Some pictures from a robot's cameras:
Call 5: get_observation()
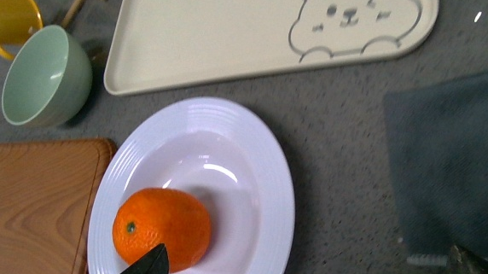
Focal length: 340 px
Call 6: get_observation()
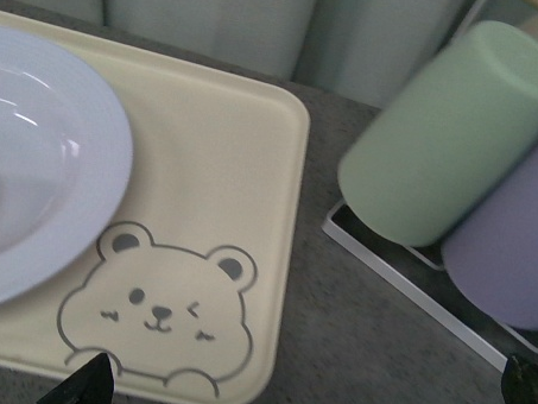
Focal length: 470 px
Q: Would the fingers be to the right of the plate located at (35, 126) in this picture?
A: yes
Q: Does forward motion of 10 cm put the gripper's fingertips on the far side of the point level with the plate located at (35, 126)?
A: no
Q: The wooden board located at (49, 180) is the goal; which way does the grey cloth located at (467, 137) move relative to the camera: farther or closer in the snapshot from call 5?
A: farther
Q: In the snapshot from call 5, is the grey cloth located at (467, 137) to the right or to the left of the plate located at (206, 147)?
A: right
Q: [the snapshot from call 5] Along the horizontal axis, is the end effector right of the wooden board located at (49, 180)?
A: yes
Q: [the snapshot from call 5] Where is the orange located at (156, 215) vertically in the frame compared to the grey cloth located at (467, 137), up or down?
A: down
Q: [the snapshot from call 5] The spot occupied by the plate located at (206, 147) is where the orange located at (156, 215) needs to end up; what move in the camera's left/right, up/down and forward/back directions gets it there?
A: right by 2.4 cm / up by 5.6 cm / forward by 6.3 cm
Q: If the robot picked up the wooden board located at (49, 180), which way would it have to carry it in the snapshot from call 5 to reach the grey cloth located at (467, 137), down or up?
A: up
